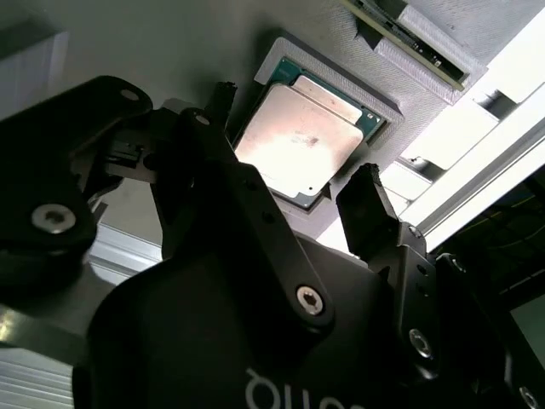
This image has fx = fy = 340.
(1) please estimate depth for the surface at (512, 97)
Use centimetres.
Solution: 14.2
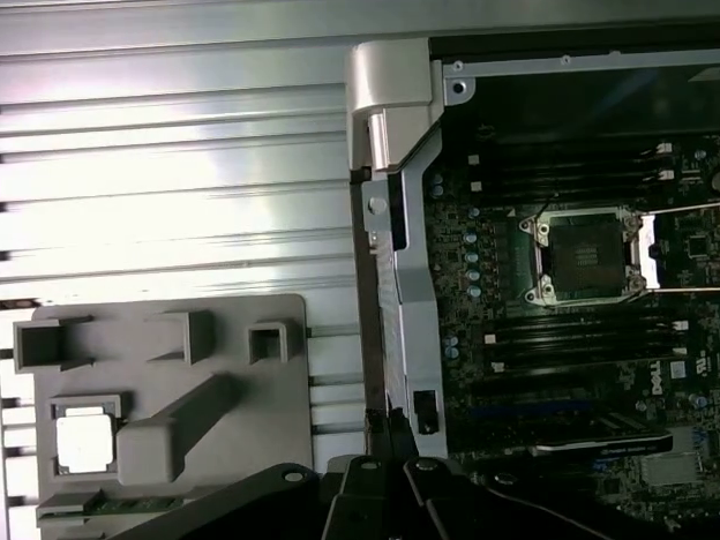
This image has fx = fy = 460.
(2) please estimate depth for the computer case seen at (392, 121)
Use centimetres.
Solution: 20.8
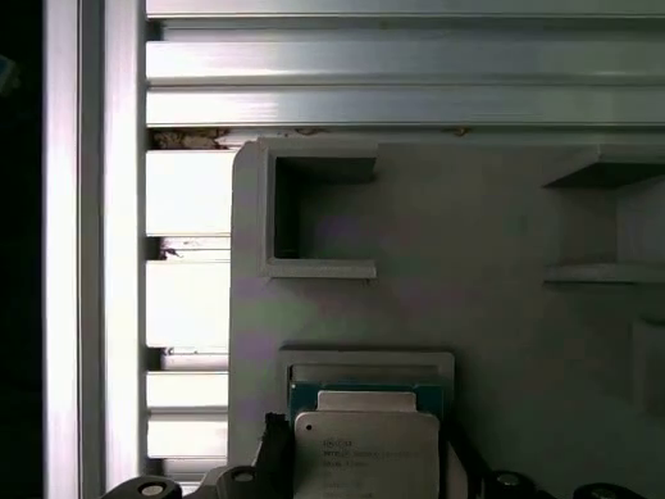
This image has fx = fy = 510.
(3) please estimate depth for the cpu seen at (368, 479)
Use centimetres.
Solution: 14.3
